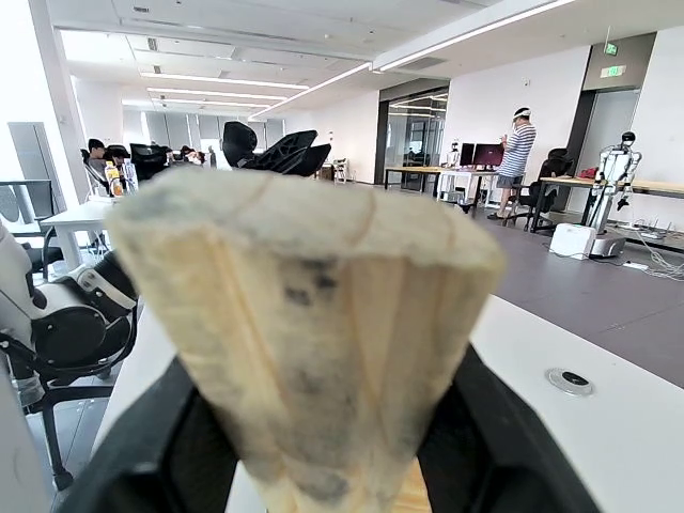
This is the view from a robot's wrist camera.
Input: Is point [534, 436] at a shallower depth than point [563, 352]?
Output: Yes
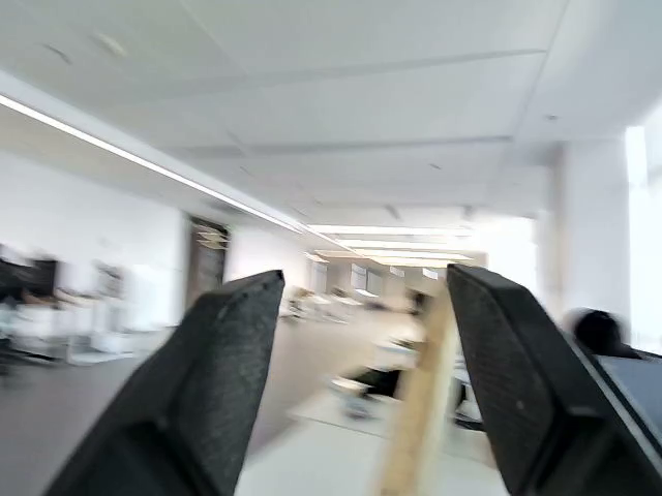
Input: Is point [477, 279] at a shallower depth than point [201, 415]?
Output: No
